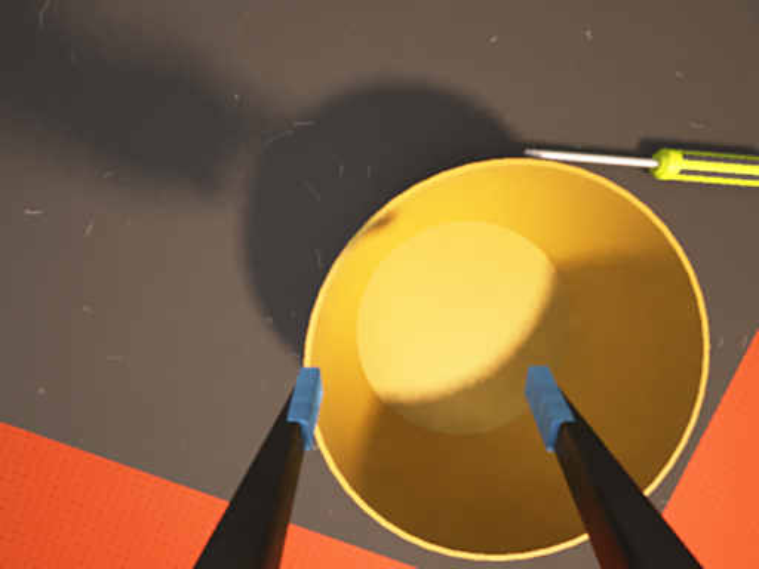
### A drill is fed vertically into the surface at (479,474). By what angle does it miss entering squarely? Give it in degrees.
70°

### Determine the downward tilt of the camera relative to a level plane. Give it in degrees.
82°

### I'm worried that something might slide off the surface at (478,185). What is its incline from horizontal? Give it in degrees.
77°

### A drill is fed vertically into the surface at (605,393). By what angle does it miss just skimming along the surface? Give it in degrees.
19°

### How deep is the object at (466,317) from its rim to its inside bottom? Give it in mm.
79 millimetres

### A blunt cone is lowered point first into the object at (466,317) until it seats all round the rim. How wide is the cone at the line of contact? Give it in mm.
179 millimetres

